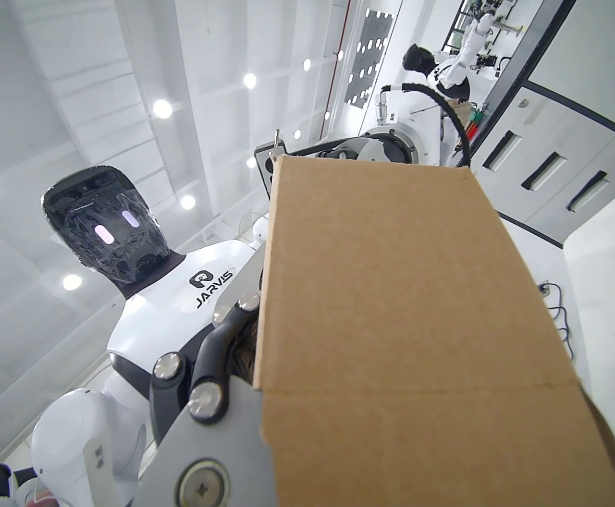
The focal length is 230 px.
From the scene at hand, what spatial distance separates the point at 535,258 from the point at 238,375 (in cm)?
217.1

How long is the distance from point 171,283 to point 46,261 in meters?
4.43

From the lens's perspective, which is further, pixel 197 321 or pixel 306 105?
pixel 306 105

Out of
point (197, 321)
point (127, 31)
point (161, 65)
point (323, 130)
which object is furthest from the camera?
point (323, 130)

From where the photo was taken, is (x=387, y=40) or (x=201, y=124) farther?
(x=387, y=40)

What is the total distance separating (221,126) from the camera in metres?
4.46

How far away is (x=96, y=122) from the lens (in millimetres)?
3269

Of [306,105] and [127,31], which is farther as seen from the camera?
[306,105]

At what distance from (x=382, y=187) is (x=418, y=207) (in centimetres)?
1.5

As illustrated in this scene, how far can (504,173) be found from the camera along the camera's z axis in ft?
2.23

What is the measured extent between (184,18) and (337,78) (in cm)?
431.3

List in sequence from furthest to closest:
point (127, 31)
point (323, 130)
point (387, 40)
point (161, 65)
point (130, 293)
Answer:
1. point (323, 130)
2. point (387, 40)
3. point (161, 65)
4. point (127, 31)
5. point (130, 293)

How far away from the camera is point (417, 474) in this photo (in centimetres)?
4.3

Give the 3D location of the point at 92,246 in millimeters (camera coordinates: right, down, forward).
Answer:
(-347, -3, 390)

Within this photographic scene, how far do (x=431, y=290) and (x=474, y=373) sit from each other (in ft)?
0.07

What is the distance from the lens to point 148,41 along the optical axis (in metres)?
3.29

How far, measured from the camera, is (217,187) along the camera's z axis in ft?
16.10

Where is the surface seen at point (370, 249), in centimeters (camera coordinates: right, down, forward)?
(2.3, 0.1, 7.2)

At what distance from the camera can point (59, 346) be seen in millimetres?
3649

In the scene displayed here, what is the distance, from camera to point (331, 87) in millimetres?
6409

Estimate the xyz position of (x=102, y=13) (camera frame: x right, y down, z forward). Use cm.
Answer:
(-253.9, -311.0, 272.1)

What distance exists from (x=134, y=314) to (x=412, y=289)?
417mm

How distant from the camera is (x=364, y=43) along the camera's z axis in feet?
18.75
